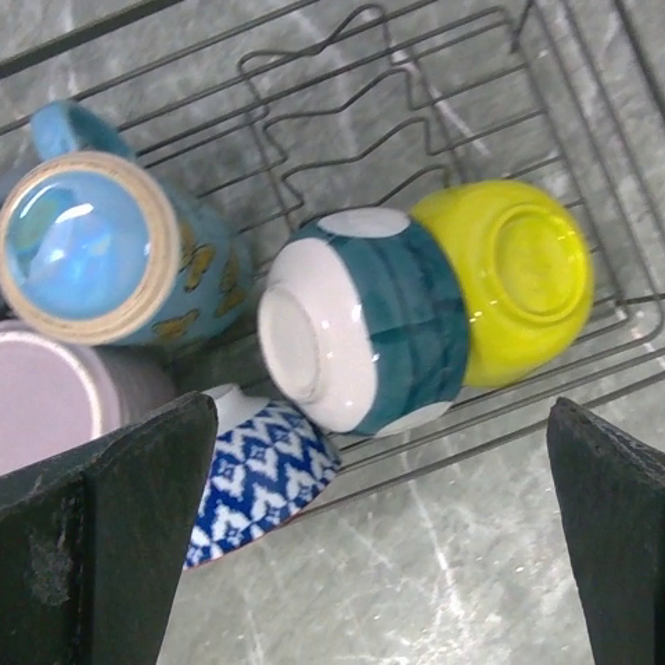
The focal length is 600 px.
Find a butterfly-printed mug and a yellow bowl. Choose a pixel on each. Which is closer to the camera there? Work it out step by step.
Butterfly-printed mug: pixel (121, 259), depth ≈ 25.4 cm
Yellow bowl: pixel (509, 234), depth ≈ 28.4 cm
Comparison: 25.4 < 28.4
Closer to the camera: butterfly-printed mug
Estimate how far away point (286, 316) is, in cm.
27.5
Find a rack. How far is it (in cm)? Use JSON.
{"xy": [414, 97], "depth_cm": 38.6}
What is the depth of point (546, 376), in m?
0.372
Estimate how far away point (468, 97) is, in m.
0.384
